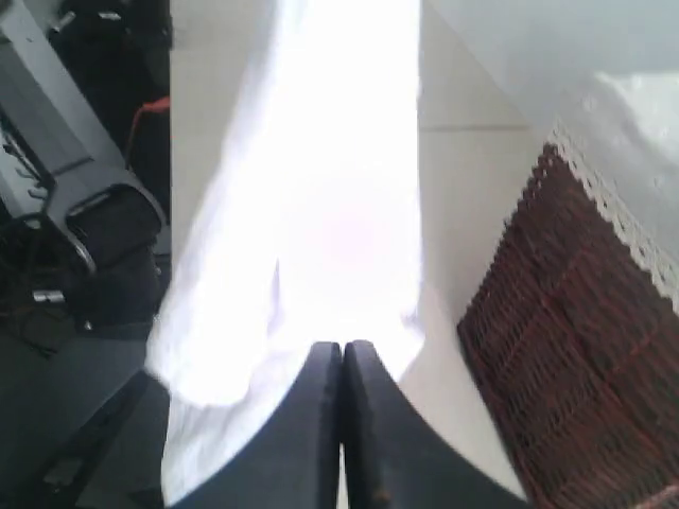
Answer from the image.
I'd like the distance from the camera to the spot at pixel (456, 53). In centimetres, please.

115.1 centimetres.

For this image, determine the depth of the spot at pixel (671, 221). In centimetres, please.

34.3 centimetres.

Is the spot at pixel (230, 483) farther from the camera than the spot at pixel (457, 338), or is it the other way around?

The spot at pixel (457, 338).

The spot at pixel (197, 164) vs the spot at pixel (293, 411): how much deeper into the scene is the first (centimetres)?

73.8 centimetres.

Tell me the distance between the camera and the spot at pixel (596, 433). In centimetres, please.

43.1 centimetres.

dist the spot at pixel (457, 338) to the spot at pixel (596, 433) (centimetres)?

23.4 centimetres.

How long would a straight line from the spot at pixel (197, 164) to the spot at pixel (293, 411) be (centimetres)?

78.1 centimetres.

